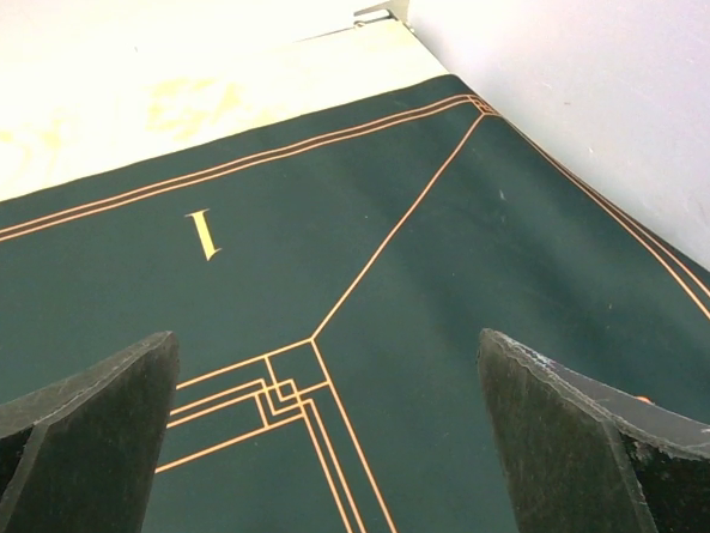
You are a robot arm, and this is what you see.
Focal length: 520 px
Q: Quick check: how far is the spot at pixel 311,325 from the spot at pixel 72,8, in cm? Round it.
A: 32 cm
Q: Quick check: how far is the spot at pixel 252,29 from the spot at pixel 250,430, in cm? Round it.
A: 36 cm
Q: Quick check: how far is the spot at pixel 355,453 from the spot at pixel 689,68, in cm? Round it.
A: 26 cm
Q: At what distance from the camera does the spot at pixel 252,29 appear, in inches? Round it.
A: 18 in
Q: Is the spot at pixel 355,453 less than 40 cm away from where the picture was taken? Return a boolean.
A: True
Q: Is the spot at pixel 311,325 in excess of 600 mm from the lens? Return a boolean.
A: False
